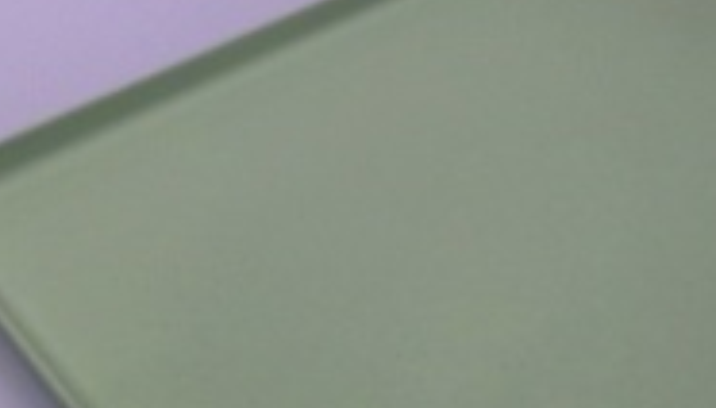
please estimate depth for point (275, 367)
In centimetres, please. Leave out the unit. 22.6
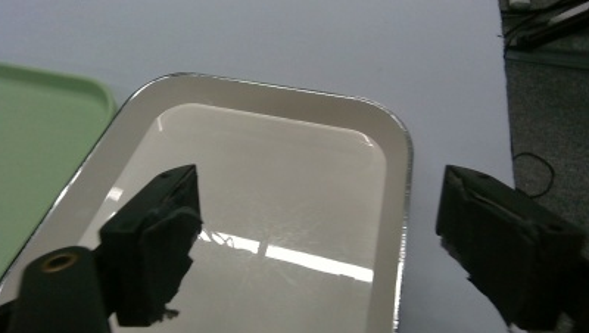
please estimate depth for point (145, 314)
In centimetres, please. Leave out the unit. 6.6
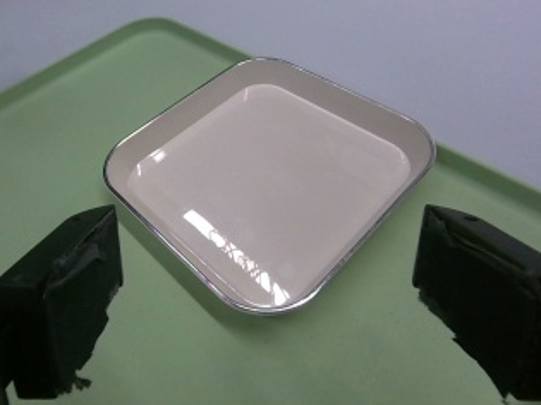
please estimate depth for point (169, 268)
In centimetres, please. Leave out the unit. 19.5
